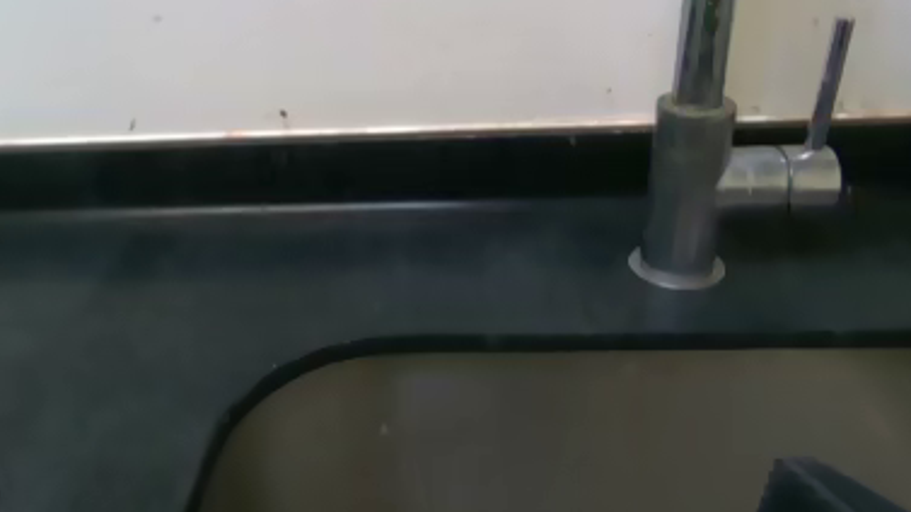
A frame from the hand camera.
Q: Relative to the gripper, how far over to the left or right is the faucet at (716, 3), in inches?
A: right 5.9in
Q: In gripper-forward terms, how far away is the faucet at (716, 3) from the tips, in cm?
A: 29.4cm
